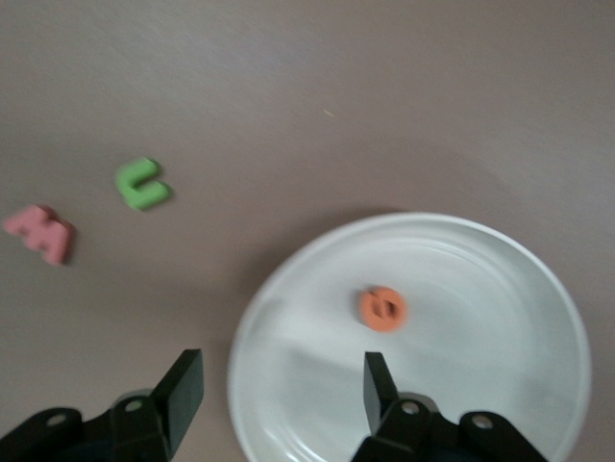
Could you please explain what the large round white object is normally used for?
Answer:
It is a plate, which is normally used for serving or holding food.
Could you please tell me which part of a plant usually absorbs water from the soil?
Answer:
The roots
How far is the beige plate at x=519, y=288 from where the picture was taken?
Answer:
Roughly 20.8 cm.
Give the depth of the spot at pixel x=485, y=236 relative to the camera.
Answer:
Roughly 19.7 cm from the viewpoint.
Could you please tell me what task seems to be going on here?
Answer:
Placing toy letters on a plate
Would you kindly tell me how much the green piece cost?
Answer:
I'm sorry, but I can't tell its price from the photo.
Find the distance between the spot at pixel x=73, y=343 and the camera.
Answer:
I'd estimate 23.1 cm.
